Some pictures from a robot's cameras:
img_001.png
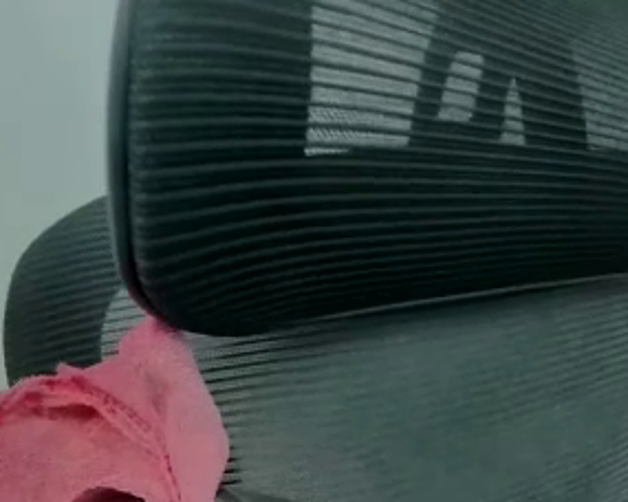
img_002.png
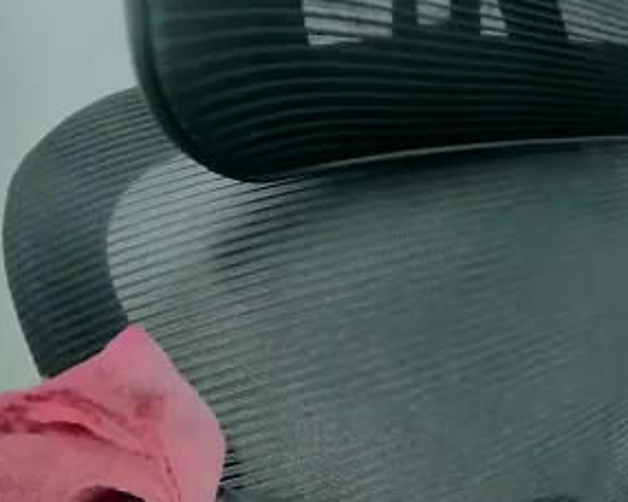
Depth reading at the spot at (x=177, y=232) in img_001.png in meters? Relative to the camera, the spot at (x=177, y=232) in img_001.png sits at a depth of 0.067 meters.
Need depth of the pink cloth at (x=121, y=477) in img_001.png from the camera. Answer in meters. The camera sees the pink cloth at (x=121, y=477) in img_001.png at a depth of 0.072 meters.
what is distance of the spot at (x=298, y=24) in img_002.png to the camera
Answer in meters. The depth of the spot at (x=298, y=24) in img_002.png is 0.082 meters.
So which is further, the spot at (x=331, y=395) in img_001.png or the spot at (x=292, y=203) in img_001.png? Between the spot at (x=292, y=203) in img_001.png and the spot at (x=331, y=395) in img_001.png, the one that lies farther from the camera is the spot at (x=331, y=395) in img_001.png.
